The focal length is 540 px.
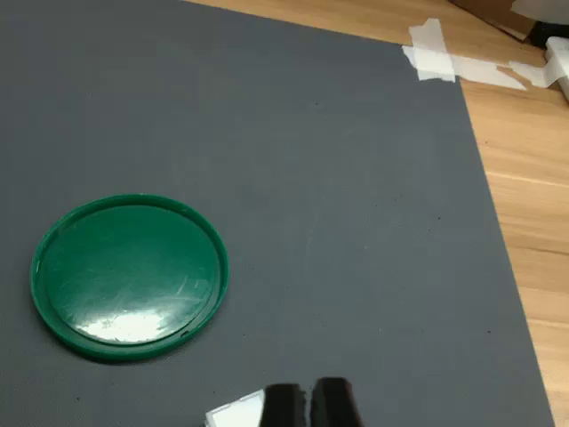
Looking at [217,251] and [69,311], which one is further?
[217,251]

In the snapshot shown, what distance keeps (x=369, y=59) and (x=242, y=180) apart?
17.1cm

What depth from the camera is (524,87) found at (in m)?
0.430

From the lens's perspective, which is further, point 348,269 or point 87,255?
point 348,269

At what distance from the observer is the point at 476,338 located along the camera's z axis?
269 millimetres

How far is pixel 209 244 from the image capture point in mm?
270

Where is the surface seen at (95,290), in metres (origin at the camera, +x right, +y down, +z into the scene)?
(-0.085, 0.034, 0.242)

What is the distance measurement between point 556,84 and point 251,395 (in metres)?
0.371

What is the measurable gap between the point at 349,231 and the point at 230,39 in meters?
0.185

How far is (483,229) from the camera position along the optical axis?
1.048 ft

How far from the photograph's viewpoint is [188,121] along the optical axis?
1.086ft

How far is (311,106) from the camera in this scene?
0.364 m

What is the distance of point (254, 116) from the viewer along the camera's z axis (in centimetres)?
34.6

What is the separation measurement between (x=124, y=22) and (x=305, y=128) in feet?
0.503

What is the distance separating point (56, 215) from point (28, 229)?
0.047 ft

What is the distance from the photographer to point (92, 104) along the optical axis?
324mm

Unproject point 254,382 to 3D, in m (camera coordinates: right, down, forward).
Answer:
(-0.013, 0.072, 0.232)

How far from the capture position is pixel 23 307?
23.5 centimetres

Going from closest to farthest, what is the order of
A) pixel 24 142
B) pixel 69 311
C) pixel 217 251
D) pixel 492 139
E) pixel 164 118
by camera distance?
pixel 69 311
pixel 217 251
pixel 24 142
pixel 164 118
pixel 492 139

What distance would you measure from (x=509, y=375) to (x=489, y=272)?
60 mm

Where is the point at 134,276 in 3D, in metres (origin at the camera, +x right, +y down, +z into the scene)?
(-0.070, 0.028, 0.251)

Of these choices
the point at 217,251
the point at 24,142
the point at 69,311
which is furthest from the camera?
the point at 24,142
